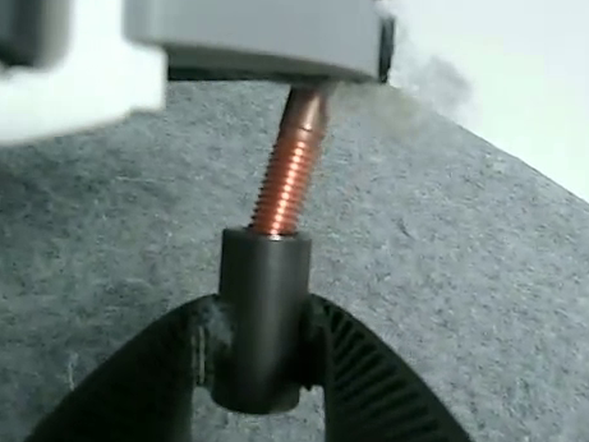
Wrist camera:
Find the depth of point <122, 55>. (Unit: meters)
0.065 meters

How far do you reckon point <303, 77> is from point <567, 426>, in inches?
9.1 inches

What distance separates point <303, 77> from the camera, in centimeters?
11.1 centimeters

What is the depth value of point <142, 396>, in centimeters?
9.0 centimeters

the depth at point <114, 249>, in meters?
0.259 meters

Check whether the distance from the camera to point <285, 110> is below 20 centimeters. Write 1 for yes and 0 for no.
1

